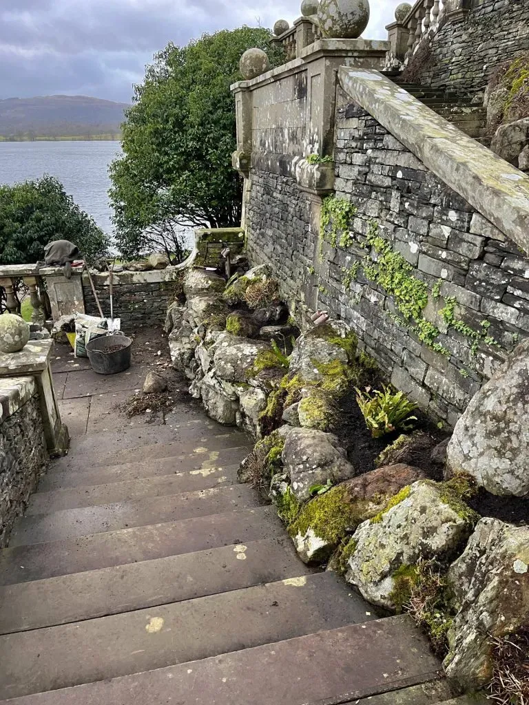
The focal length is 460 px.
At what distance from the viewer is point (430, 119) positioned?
12.3ft

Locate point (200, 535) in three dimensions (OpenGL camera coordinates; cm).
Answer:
(-47, -134, -338)

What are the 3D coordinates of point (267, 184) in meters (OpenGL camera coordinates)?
(0.05, 2.88, -7.94)

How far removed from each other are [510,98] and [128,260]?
12445 mm

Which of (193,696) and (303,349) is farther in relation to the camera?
(303,349)

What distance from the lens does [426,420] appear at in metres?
3.82

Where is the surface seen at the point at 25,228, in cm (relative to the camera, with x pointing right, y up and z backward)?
(-649, 338, -1255)

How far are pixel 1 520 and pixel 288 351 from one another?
386cm

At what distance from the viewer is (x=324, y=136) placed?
5.08m

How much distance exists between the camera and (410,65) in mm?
9508

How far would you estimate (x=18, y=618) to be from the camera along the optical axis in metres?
2.67

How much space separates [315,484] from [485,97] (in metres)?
5.51

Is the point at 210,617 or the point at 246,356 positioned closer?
the point at 210,617

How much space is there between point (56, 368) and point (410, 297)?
665 centimetres

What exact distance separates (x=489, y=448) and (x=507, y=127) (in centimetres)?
345

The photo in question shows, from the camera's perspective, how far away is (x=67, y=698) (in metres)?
2.04

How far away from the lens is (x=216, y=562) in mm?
3010

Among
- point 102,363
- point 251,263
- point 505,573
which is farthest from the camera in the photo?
point 251,263

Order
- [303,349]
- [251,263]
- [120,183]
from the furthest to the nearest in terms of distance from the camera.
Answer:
[120,183] → [251,263] → [303,349]

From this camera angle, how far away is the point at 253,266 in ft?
29.7

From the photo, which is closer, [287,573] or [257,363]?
[287,573]

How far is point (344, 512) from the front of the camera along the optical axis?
119 inches

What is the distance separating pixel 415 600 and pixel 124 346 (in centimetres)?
671
